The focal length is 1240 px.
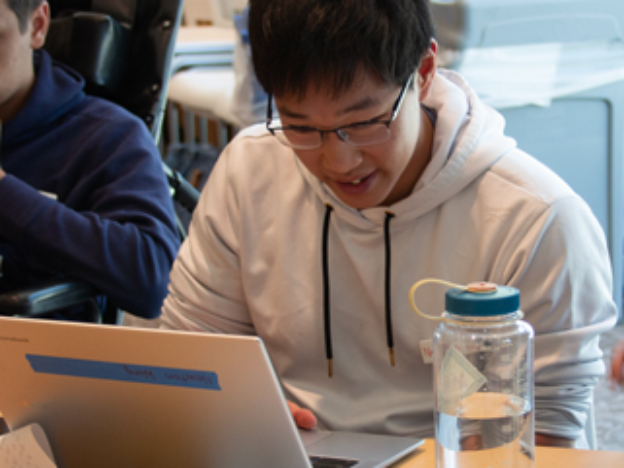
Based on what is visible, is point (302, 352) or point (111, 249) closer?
point (302, 352)

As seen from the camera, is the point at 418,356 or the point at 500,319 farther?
the point at 418,356

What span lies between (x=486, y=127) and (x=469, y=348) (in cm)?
44

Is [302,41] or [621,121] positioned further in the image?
[621,121]

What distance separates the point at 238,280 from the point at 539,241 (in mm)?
411

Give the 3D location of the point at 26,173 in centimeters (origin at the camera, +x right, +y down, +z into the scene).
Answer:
(-47, -10, 210)

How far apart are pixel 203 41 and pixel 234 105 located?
2.77 feet

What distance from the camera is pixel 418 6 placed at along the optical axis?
4.50 ft

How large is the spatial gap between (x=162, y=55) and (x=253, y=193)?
0.97 metres

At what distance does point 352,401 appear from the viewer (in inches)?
59.3

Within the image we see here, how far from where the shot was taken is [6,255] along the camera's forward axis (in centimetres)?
204

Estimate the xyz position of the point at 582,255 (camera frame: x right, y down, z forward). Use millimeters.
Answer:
(305, 24, 1381)

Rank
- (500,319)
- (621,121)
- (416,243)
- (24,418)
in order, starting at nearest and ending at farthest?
(500,319) → (24,418) → (416,243) → (621,121)

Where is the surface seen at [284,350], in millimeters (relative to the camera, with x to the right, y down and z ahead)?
(-33, 144, 1541)

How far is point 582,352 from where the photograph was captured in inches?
53.4

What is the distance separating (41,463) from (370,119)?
48cm

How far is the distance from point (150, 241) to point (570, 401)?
2.74 ft

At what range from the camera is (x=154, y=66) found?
2.46 metres

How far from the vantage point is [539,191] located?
55.3 inches

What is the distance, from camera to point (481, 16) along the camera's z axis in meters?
3.11

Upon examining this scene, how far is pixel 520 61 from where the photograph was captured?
3.20 meters

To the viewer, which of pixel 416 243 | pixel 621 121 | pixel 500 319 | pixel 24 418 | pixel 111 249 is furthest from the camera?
pixel 621 121

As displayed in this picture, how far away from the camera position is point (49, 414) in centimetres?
118
